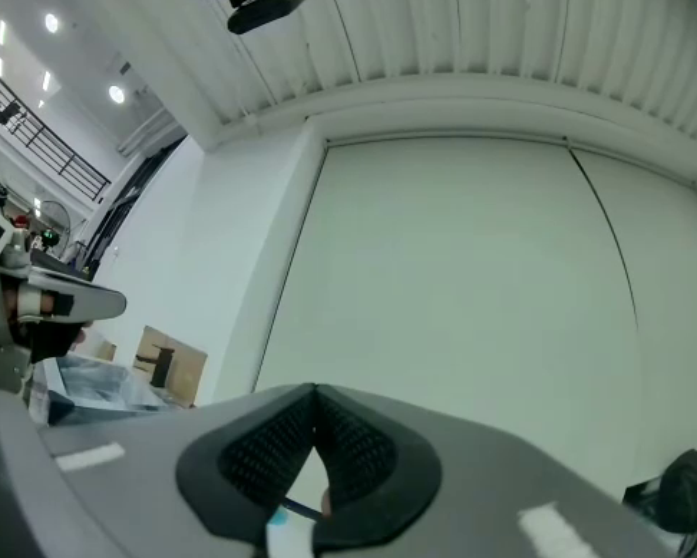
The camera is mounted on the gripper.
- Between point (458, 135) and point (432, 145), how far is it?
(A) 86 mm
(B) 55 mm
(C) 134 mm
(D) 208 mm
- D
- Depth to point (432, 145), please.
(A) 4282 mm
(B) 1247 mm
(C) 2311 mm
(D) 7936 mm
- B
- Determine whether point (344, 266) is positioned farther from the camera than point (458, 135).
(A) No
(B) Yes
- A
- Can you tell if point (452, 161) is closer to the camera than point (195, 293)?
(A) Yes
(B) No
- B
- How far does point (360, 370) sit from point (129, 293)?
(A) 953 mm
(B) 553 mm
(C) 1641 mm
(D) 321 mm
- C
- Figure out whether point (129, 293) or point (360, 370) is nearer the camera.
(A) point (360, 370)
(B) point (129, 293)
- A
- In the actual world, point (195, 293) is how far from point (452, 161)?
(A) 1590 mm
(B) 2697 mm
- A
